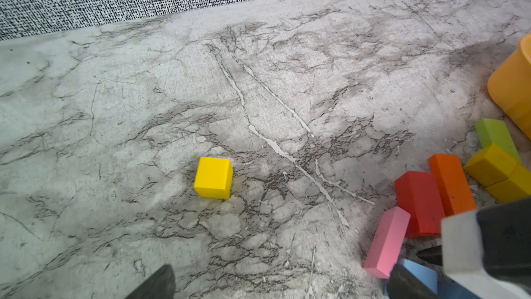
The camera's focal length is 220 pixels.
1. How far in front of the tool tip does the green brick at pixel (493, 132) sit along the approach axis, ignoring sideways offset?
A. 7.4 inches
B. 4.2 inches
A
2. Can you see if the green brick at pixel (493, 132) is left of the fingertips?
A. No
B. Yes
A
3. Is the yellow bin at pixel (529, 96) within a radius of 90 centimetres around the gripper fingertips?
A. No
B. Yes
B
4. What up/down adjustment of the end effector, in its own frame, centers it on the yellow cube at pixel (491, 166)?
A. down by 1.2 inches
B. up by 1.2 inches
A
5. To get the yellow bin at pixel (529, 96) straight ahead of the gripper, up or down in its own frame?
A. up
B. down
A
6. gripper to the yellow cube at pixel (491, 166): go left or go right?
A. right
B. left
A
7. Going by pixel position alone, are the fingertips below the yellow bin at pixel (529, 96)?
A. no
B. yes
B
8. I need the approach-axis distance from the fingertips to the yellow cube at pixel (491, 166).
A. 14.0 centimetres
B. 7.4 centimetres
A
